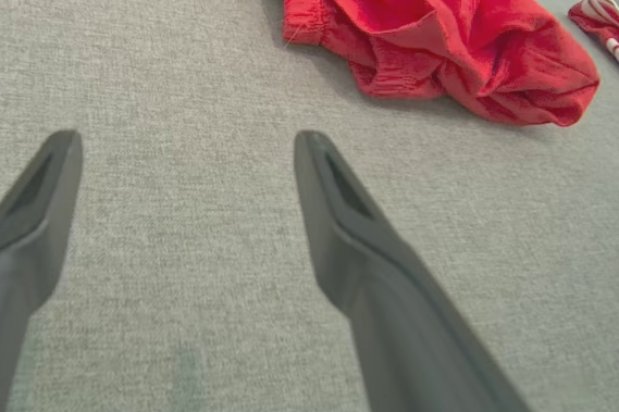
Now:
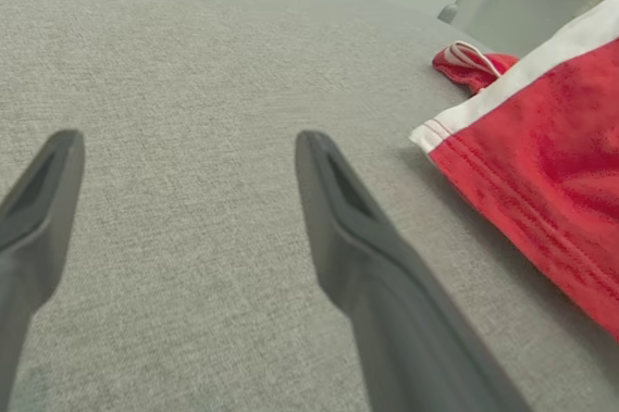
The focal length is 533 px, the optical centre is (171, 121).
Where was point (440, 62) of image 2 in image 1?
[575, 12]
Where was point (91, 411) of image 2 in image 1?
[271, 120]
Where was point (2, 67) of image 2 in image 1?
out of view
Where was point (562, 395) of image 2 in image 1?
out of view
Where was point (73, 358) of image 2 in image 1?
[261, 92]
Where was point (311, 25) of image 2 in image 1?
out of view
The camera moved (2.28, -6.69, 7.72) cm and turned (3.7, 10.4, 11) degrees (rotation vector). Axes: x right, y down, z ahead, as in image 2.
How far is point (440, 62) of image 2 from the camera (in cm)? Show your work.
In image 1: (575, 12)
Lens distortion: too large to triangulate
Estimated depth ≈ 39.3 cm
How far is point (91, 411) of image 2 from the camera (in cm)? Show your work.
In image 1: (271, 120)
Lens distortion: small
Corrected for the turn = (271, 120) rotated by (-3.7, -10.4, -11) degrees = (175, 144)
Parallax in y = 144 - 411 = -267 px
Pixels from centre = 144 - 121 = 23 px
Depth = (focal length · move down - pixels from centre · move ahead) / parallax = (533 · (-6.69) - 23 · 7.72) / (-267) = (-3565.77 - 177.56) / (-267) = -3743.33 / (-267) = 14.0 cm
